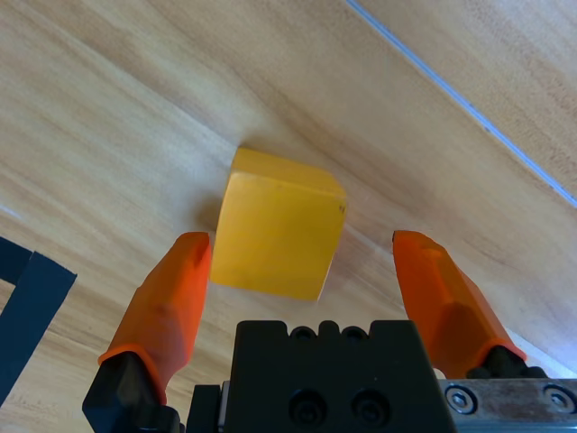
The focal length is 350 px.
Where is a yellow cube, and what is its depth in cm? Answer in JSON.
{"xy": [279, 236], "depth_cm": 11.4}
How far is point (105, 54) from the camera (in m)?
0.125
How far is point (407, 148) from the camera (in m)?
0.146
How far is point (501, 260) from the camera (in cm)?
16.9
